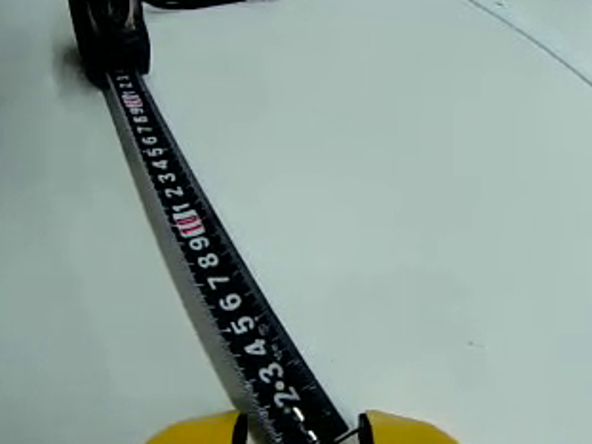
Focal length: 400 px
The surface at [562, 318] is 0 mm above the table.
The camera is 144 mm above the table.
